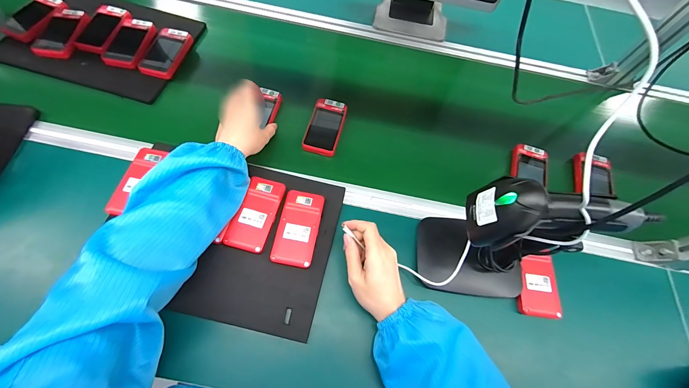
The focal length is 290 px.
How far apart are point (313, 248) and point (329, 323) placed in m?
0.113

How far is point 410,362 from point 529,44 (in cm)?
113.3

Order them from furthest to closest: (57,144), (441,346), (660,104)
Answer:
(660,104) → (57,144) → (441,346)

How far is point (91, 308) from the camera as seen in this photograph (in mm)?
268

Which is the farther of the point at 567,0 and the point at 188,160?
the point at 567,0

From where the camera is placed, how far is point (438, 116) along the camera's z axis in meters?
1.038

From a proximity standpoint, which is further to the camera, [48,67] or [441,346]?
[48,67]

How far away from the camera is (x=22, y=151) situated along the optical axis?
509 millimetres

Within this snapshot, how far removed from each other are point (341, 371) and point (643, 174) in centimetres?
88.4

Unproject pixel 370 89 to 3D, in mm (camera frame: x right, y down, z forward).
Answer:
(90, -364, 1027)

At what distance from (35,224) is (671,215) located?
1134 mm

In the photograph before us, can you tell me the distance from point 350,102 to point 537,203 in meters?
0.865

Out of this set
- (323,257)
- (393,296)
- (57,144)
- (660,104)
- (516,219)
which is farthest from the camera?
(660,104)

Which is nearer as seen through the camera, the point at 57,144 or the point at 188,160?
the point at 188,160

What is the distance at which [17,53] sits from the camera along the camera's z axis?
59.7 cm

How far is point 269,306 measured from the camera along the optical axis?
425mm

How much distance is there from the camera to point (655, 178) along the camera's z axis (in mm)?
710

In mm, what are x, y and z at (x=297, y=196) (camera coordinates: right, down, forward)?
(-77, 4, 484)

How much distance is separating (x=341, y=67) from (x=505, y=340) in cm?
87.3

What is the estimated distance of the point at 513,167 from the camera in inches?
22.72

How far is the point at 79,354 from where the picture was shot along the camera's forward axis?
0.255 m

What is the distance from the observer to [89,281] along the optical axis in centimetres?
28.4

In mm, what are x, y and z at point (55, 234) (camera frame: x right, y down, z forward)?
(-476, 66, 483)
